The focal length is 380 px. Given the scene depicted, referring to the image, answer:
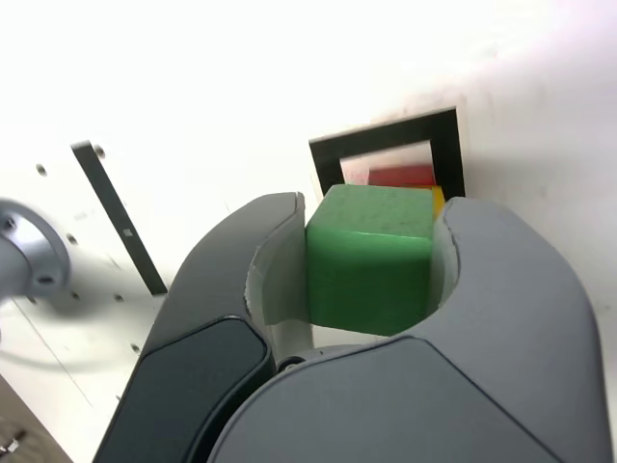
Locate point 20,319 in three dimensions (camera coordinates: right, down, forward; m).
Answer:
(-0.318, 0.098, 0.416)

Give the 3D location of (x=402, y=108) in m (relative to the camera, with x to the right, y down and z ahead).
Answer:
(0.062, -0.079, 0.241)

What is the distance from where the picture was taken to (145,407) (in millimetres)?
61

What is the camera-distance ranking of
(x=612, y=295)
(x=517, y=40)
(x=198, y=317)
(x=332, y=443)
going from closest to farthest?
(x=332, y=443) < (x=198, y=317) < (x=517, y=40) < (x=612, y=295)

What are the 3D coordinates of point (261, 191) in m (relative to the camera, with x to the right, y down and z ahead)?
(-0.033, -0.031, 0.287)

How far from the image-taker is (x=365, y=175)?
266mm

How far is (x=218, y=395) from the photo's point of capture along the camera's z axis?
0.203 feet

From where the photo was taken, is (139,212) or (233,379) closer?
(233,379)

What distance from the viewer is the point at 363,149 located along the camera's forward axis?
0.258 meters

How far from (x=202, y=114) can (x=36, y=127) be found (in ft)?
0.481

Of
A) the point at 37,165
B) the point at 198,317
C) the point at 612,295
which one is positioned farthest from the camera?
the point at 37,165

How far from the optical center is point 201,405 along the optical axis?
61 mm

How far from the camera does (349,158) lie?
0.861 feet

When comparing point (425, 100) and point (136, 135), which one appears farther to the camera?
point (136, 135)

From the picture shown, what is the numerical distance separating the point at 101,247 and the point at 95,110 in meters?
0.126

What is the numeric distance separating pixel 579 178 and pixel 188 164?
27.1 cm

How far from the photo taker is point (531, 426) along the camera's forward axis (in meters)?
0.049

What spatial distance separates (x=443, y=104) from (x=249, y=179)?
144 millimetres

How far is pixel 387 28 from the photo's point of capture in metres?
0.222

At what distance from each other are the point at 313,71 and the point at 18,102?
9.27 inches

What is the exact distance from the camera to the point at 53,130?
29.7 centimetres

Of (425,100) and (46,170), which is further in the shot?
(46,170)
